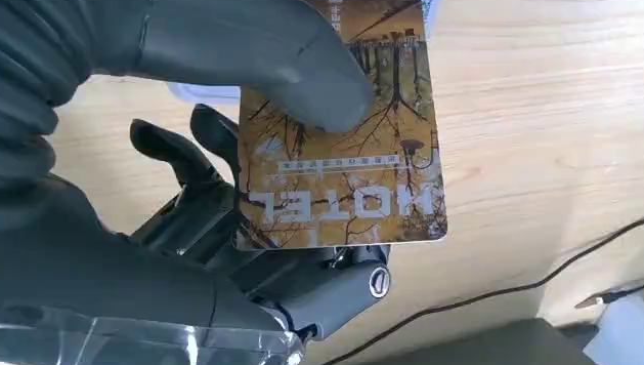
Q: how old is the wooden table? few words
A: Can't tell from a photo.
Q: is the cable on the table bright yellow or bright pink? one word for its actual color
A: Black
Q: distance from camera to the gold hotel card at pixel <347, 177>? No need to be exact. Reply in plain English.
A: Maybe 0.12 m.
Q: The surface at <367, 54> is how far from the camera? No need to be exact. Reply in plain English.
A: That's 0.13 m.
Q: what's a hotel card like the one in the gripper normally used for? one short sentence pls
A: It's normally used to unlock a hotel room door.
